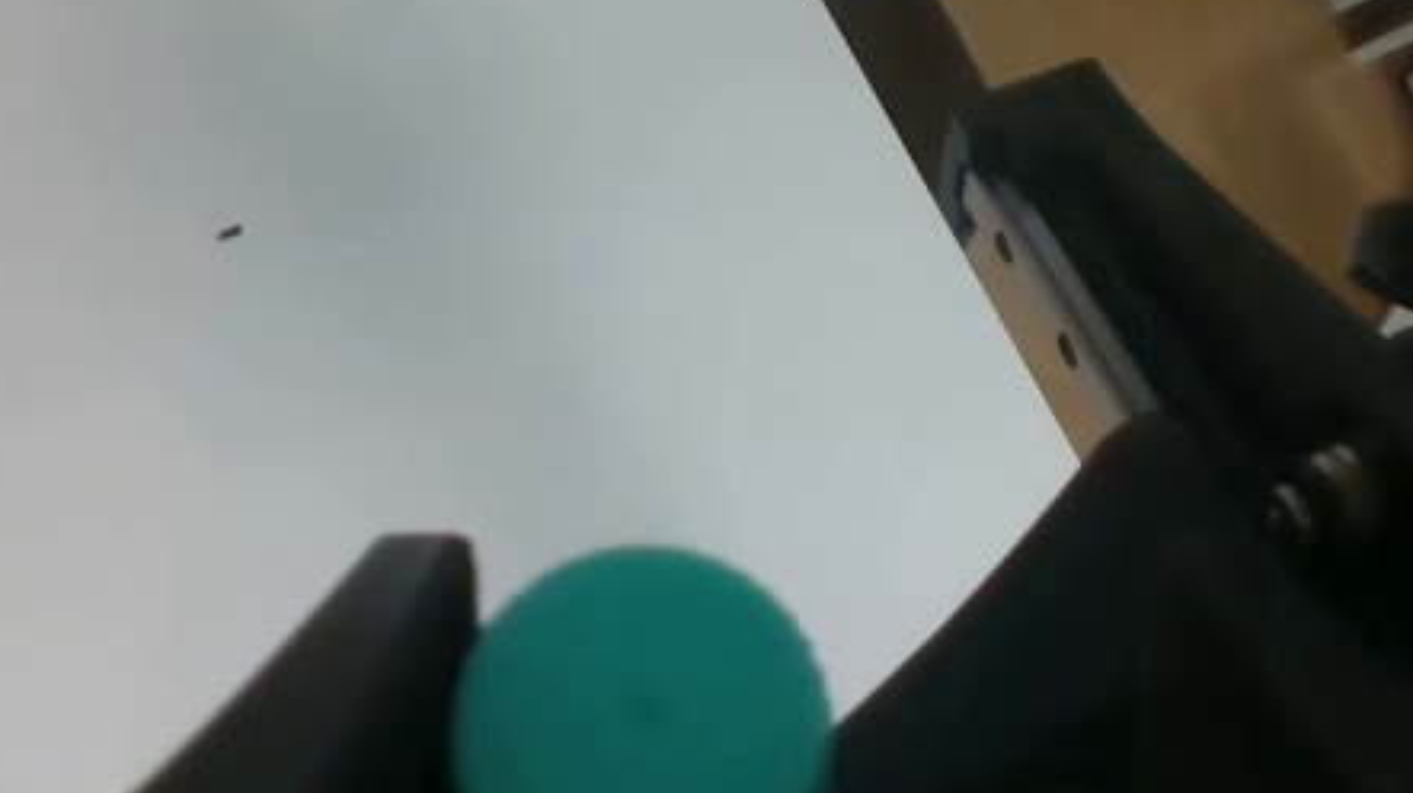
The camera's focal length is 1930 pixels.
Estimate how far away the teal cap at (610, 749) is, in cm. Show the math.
Actual size: about 2.1 cm
Endpoints: (452, 749), (829, 749)
Size in pixels = 829 - 452 = 377 px
Depth = focal length * actual size / size in pixels = 1930 * 2.1 / 377 = 10.8 cm
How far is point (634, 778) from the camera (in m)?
0.105
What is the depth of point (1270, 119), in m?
3.056
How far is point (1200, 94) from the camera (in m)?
2.811
